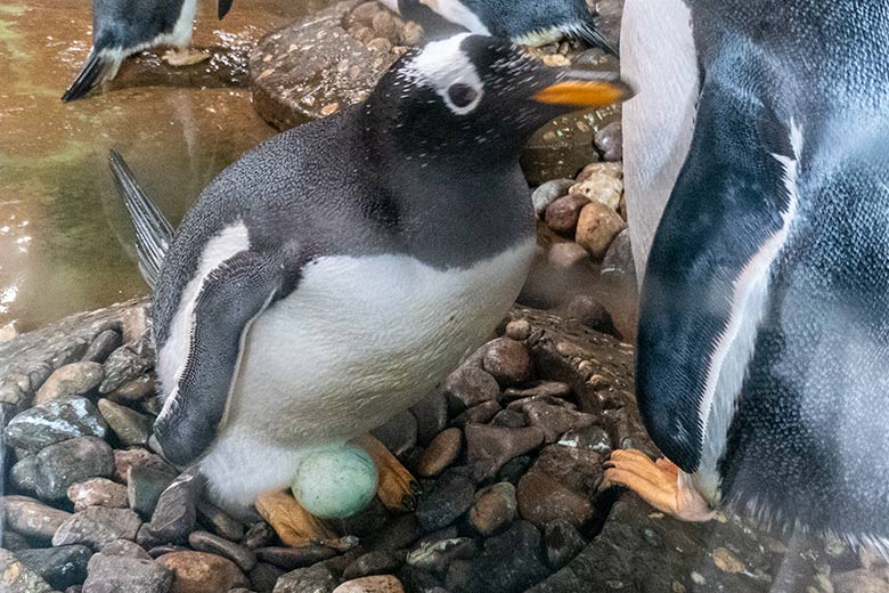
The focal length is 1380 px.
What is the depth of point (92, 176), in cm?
140.7
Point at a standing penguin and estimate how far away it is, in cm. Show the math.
Position in the image: (344, 271)
Edges: (185, 463), (527, 57)
Size in pixels = √((527 - 185)² + (463 - 57)²) = 531 px
Actual size ≈ 39.4 cm
Depth = focal length × actual size / size in pixels = 1380 × 39.4 / 531 = 102.4 cm
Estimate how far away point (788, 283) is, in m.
0.942
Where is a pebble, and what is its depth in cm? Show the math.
Position in the image: (55, 423)
Edges: (3, 435), (99, 415)
Size in pixels = √((99 - 3)² + (435 - 415)²) = 98 px
Actual size ≈ 8.1 cm
Depth = focal length × actual size / size in pixels = 1380 × 8.1 / 98 = 114.1 cm
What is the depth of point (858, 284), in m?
0.934
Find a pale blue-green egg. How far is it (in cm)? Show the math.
Position in the image: (335, 481)
Edges: (293, 494), (375, 470)
Size in pixels = √((375 - 293)² + (494 - 470)²) = 85 px
Actual size ≈ 6.8 cm
Depth = focal length × actual size / size in pixels = 1380 × 6.8 / 85 = 110.4 cm
